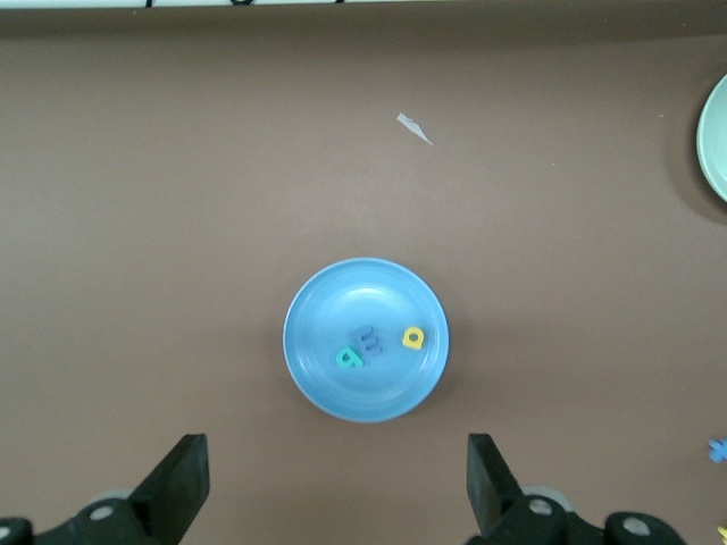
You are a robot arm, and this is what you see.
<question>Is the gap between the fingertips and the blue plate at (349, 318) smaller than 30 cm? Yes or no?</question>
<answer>no</answer>
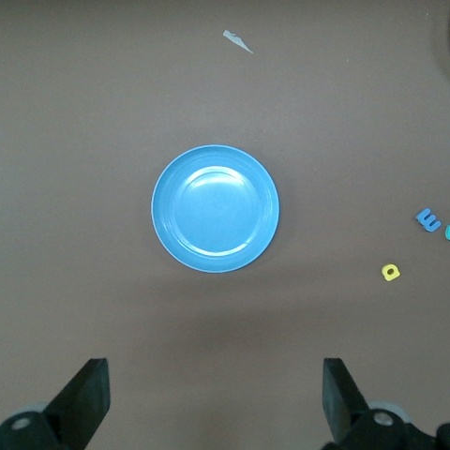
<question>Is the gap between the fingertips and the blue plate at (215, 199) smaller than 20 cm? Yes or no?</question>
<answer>no</answer>
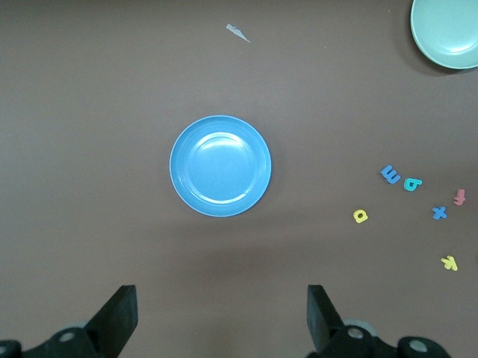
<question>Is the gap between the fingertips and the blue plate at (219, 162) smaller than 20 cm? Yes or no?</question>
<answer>no</answer>
